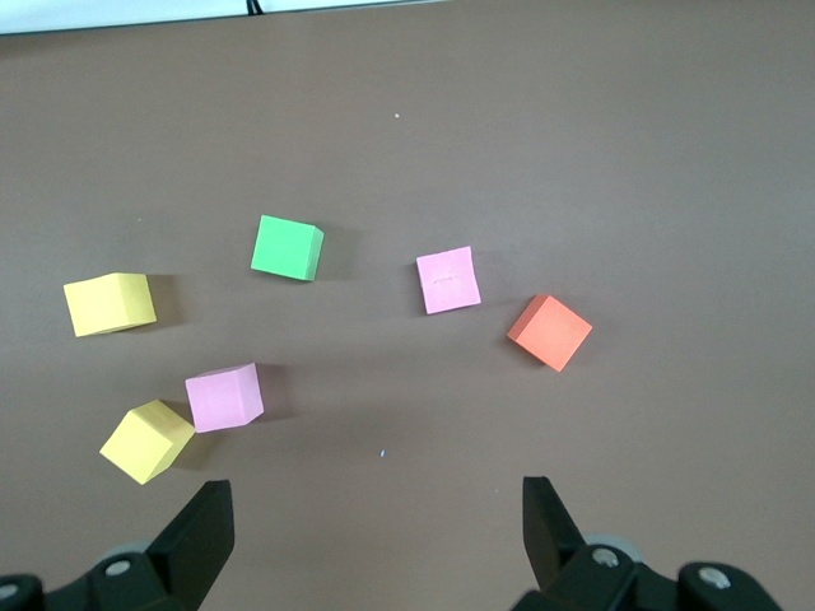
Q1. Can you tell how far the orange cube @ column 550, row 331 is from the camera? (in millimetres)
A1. 531 mm

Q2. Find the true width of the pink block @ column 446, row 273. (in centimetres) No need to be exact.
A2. 6 cm

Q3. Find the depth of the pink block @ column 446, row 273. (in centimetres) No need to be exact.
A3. 53 cm

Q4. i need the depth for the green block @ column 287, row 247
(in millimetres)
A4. 536 mm

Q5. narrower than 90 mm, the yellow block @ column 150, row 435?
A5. yep

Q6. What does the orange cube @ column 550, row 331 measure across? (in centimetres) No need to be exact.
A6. 7 cm

